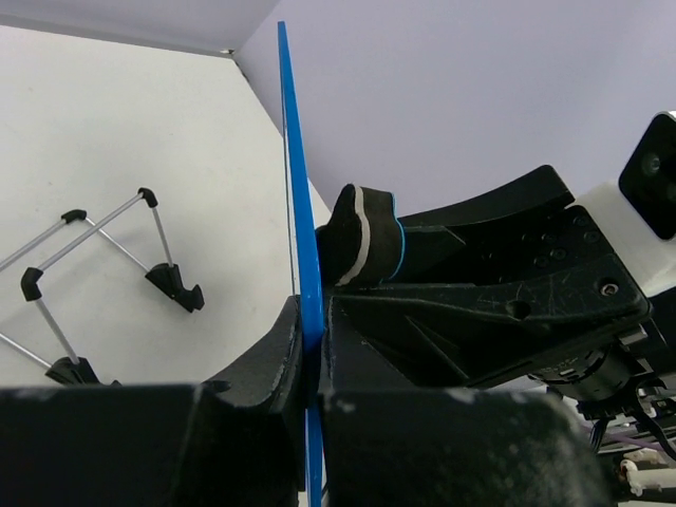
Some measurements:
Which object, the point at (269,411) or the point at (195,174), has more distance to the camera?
the point at (195,174)
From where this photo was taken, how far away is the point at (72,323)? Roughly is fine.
41 cm
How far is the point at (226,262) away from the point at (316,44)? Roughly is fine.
50 cm
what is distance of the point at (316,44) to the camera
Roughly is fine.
82 cm
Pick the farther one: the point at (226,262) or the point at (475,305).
the point at (226,262)
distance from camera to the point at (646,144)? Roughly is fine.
18 cm
